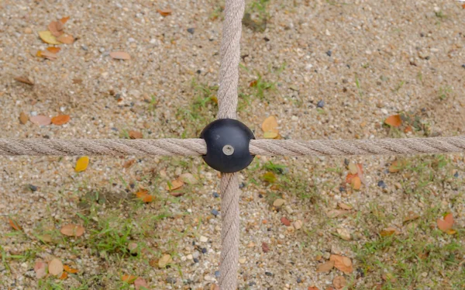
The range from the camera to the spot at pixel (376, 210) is 103.3 cm.
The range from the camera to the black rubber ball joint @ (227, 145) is 78.7 cm.
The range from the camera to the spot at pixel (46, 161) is 103.0 cm.
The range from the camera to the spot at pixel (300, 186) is 104.4 cm.
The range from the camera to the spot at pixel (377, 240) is 100.6 cm.
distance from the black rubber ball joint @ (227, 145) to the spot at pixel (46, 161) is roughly 32.8 cm
